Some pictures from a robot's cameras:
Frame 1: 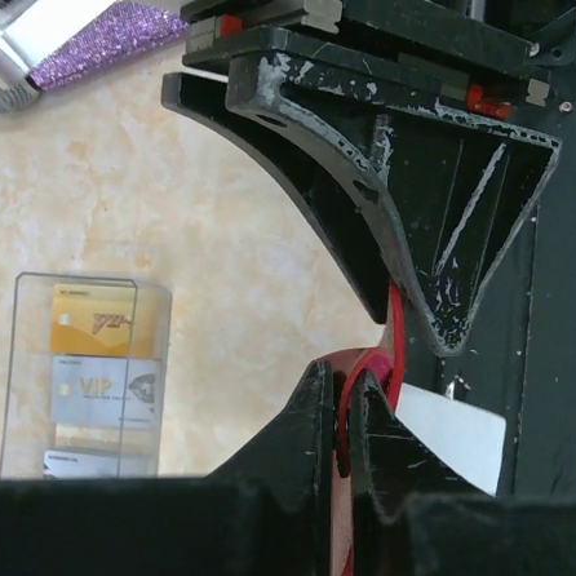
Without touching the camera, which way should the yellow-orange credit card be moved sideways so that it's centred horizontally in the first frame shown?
right

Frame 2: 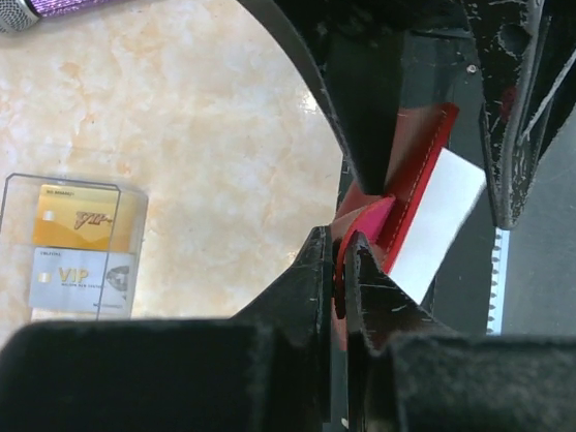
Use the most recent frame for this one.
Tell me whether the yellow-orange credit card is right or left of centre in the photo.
left

